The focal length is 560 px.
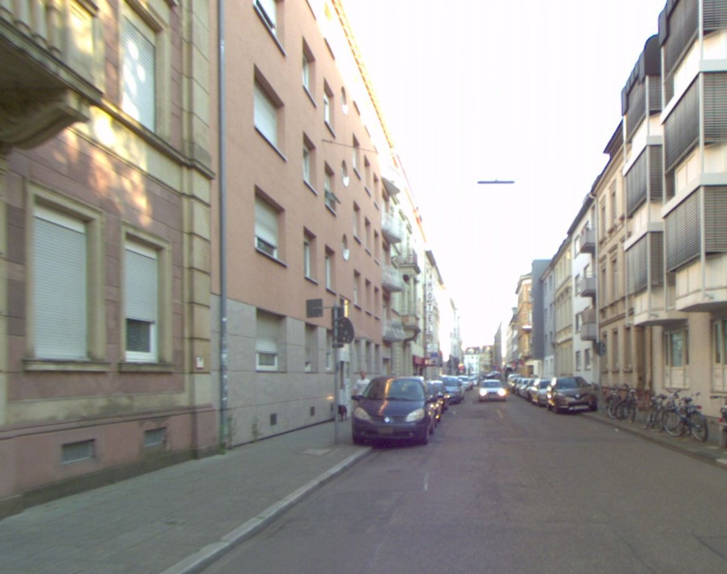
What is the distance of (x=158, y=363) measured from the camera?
956 centimetres

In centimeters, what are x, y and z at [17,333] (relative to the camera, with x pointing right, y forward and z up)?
(-375, 686, -58)

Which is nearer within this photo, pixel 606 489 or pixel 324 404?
pixel 606 489

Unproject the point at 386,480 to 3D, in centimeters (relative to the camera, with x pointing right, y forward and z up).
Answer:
(40, 910, -323)

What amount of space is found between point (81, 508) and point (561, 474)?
6960mm

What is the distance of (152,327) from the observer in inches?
380

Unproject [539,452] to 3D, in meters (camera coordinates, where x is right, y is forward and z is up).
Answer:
(3.74, 11.17, -3.48)

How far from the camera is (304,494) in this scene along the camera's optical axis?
7.92m

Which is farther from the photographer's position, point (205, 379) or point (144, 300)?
point (205, 379)

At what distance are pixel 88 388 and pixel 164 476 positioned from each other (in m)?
1.96

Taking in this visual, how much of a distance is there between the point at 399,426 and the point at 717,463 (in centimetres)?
638

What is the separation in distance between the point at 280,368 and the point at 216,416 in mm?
3964

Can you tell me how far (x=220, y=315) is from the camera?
1130 cm

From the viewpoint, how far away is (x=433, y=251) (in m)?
53.9

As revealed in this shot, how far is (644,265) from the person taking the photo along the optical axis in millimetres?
18328

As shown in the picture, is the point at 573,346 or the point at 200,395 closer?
the point at 200,395

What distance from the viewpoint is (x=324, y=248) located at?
18.8 m

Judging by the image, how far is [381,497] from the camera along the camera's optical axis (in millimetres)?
7693

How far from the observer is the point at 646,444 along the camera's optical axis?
12.8 m

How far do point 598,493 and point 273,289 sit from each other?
30.1ft

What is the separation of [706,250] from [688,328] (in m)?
5.23

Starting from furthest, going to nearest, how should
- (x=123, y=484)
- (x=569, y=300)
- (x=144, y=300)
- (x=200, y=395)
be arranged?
1. (x=569, y=300)
2. (x=200, y=395)
3. (x=144, y=300)
4. (x=123, y=484)

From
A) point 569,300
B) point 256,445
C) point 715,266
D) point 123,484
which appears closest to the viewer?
point 123,484
